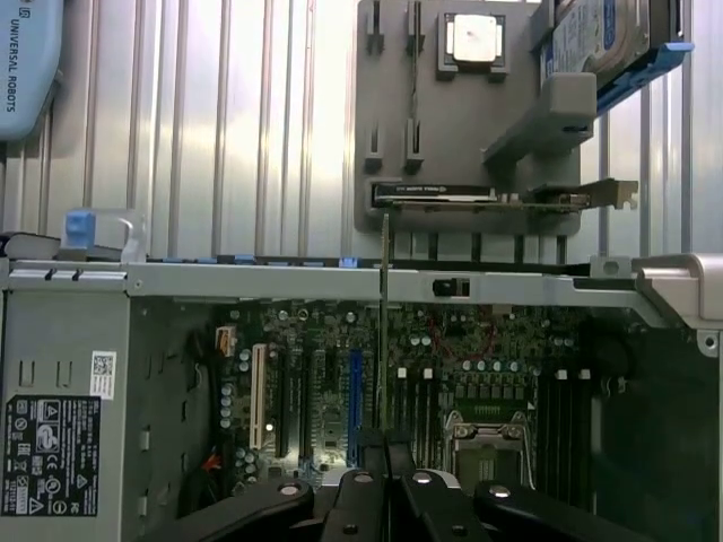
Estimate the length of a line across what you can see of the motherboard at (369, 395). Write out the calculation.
Physical size ≈ 27.7 cm
Endpoints: (218, 396), (539, 394)
Size in the image = sqrt((539 - 218)^2 + (396 - 394)^2) = 321 px
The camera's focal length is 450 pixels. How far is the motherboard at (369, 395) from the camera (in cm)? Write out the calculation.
Distance = focal length * physical size / size in the image = 450 * 27.7 / 321 = 38.8 cm
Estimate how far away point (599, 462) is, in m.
0.37
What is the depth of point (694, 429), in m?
0.26
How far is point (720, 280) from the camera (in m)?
0.24
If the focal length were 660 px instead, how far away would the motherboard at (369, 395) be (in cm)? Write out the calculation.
Distance = focal length * physical size / size in the image = 660 * 27.7 / 321 = 57.0 cm
